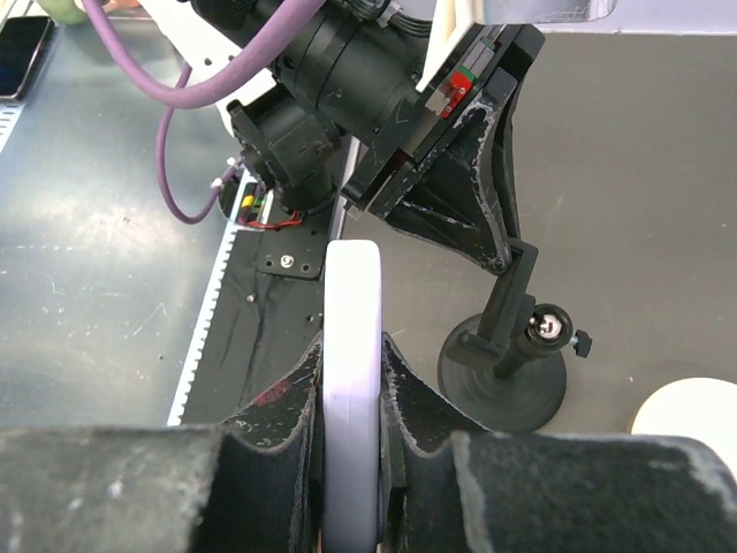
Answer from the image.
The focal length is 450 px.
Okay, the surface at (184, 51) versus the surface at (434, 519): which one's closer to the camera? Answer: The surface at (434, 519).
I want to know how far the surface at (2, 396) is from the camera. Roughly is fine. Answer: About 46 cm.
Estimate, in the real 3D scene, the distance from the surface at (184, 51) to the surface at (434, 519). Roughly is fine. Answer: About 40 cm.
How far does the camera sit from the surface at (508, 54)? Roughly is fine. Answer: About 18 cm.
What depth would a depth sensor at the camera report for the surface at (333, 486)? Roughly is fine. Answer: About 9 cm.
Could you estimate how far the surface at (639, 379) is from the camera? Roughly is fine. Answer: About 39 cm.
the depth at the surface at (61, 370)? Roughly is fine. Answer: About 46 cm.
